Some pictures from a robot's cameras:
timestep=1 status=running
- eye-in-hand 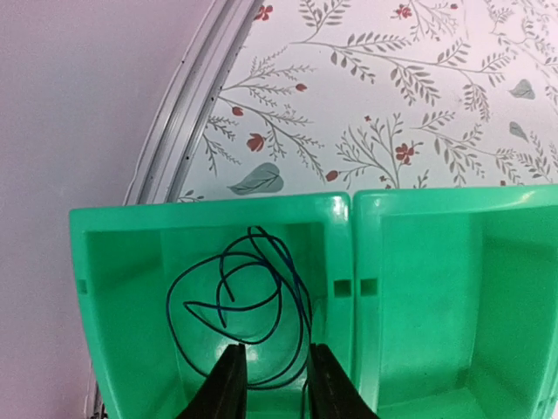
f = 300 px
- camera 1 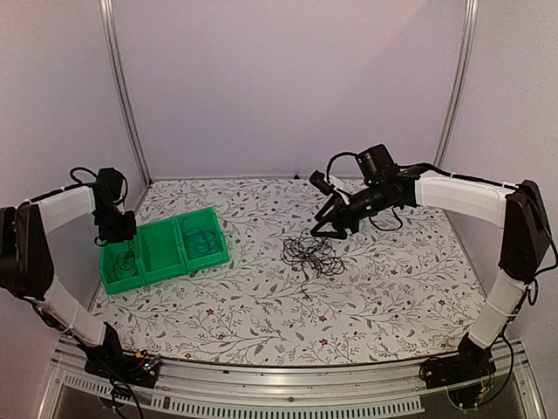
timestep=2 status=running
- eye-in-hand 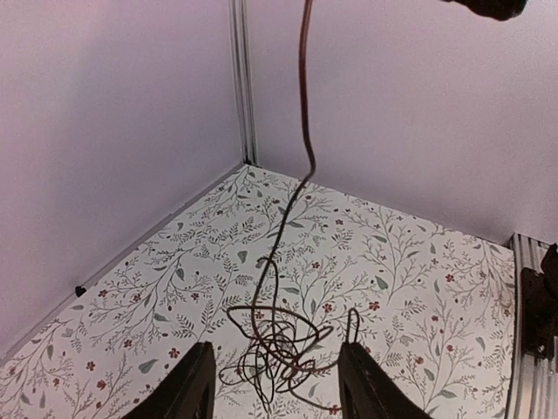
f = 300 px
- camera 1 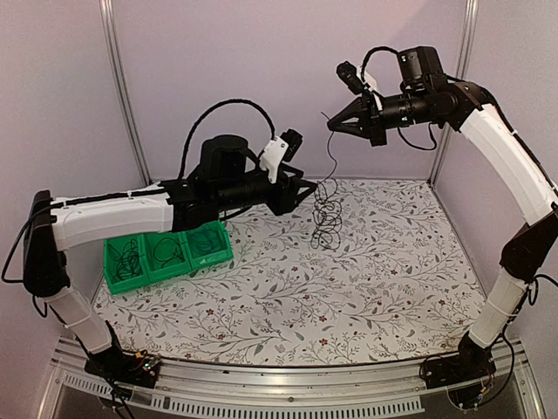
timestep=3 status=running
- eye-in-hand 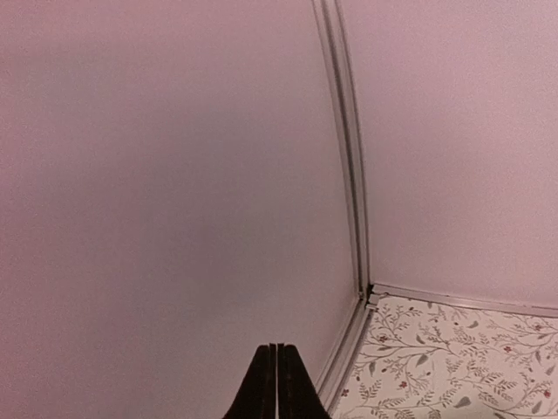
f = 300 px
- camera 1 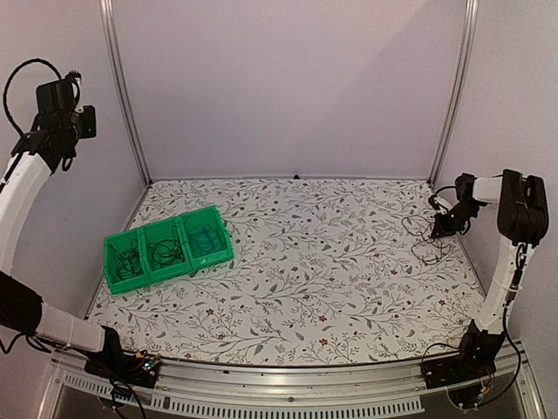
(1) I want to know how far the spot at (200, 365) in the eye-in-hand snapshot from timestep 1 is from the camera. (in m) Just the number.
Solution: 0.187
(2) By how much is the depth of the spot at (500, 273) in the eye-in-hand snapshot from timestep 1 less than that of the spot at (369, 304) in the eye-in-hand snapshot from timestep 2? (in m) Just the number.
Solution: 0.294
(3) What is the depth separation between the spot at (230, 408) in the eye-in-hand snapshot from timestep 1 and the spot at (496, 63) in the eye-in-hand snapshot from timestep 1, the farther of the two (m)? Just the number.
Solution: 0.105
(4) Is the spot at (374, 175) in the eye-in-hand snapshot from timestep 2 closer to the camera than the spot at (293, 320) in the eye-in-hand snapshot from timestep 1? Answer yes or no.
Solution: No
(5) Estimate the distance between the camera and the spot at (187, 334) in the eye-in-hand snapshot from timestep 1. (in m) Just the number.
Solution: 0.187
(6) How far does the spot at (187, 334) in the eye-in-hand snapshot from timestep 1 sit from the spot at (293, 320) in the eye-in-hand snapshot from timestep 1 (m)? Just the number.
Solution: 0.075
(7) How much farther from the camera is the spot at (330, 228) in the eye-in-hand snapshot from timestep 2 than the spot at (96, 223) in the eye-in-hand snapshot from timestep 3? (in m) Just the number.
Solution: 0.437
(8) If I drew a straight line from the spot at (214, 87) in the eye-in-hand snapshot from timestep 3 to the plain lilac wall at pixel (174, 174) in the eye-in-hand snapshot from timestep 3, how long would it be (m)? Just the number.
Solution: 0.078
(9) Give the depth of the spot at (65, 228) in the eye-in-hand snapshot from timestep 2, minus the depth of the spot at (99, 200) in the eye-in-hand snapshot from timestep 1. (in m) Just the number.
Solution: 0.240
